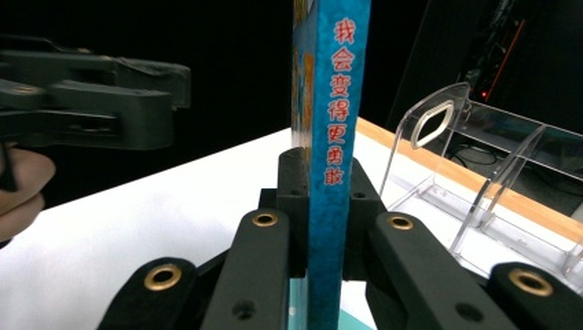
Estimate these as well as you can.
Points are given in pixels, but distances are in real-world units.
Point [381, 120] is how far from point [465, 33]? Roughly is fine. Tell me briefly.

Around 0.5 m.

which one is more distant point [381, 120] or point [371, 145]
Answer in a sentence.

Point [381, 120], it's more distant.

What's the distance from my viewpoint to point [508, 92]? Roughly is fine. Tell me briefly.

About 1.6 m.

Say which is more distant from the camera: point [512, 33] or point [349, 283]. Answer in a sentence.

I'd go with point [512, 33].

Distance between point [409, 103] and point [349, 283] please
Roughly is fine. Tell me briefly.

About 1.2 m, straight-line.

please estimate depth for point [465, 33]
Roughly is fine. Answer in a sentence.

It's roughly 1.2 m from the lens.

